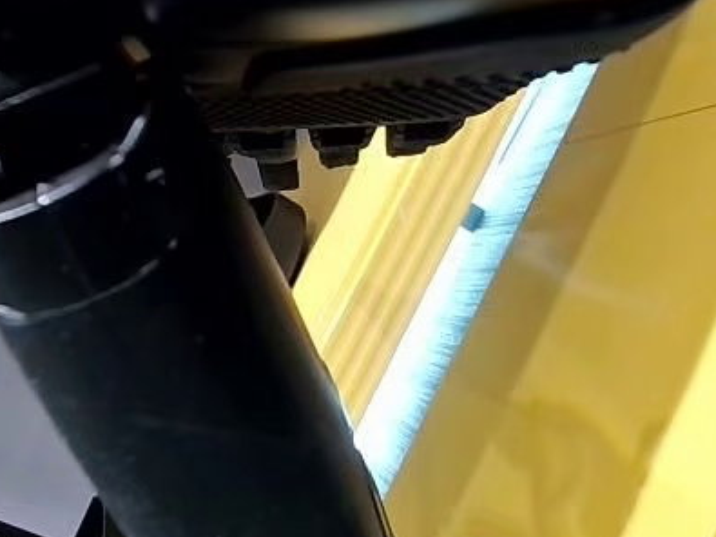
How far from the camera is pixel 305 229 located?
1.538 ft

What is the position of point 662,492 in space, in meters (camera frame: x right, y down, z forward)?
(0.267, 0.199, 0.532)

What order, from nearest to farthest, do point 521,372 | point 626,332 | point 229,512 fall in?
point 229,512, point 626,332, point 521,372

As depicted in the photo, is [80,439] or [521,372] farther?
[521,372]

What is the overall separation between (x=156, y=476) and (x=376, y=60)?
60mm

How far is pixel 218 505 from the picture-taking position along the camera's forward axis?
0.076 meters

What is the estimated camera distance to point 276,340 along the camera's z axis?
74mm

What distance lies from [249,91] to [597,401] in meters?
0.645

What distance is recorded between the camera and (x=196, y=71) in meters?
0.061

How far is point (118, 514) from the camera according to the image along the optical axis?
0.076 meters

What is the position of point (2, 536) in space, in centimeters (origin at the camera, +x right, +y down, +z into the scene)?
(-45.4, 34.4, 64.7)

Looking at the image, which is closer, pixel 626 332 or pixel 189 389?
pixel 189 389

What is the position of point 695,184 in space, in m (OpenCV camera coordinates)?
(0.374, -0.096, 0.673)

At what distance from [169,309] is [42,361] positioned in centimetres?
1.8

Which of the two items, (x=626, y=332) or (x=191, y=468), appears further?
(x=626, y=332)

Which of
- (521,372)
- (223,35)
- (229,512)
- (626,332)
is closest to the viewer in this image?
(223,35)

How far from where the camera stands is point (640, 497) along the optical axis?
0.544m

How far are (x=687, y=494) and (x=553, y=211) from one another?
1.449ft

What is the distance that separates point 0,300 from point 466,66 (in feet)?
0.203

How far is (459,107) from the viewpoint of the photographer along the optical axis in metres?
0.079

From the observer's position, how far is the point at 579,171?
0.853 metres

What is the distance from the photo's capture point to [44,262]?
58 millimetres

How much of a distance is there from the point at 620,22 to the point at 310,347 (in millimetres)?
56
